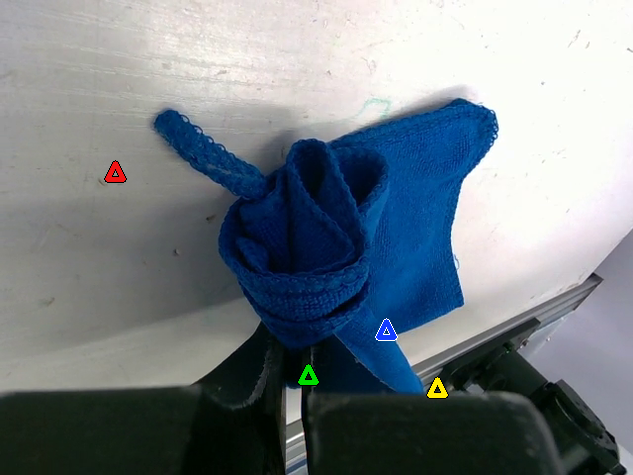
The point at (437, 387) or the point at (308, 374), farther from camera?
point at (437, 387)
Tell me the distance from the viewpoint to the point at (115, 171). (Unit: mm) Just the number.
93
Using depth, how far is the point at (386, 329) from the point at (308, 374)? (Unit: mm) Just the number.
141
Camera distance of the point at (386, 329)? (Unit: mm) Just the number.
214
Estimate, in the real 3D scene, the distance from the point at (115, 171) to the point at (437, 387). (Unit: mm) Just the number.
428
